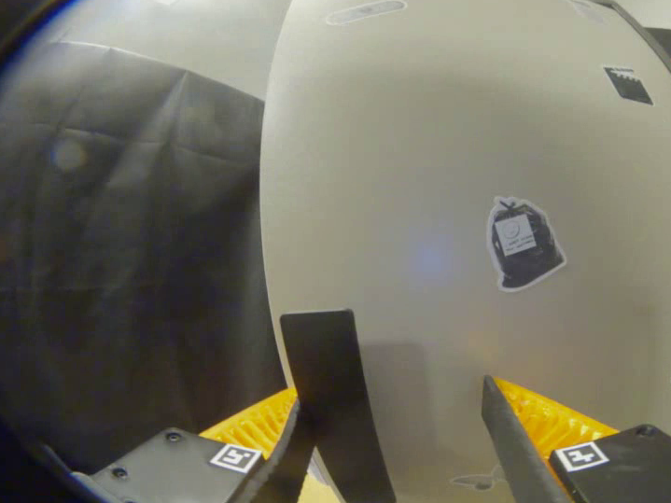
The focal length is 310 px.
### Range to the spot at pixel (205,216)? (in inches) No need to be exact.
Estimated at 30 inches.

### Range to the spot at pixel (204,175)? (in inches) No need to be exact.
Estimated at 30 inches.

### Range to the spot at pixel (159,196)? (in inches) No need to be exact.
Estimated at 26 inches.

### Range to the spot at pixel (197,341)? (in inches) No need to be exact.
Estimated at 27 inches.

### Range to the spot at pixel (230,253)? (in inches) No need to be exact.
Estimated at 33 inches.

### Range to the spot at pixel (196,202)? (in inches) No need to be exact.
Estimated at 29 inches.

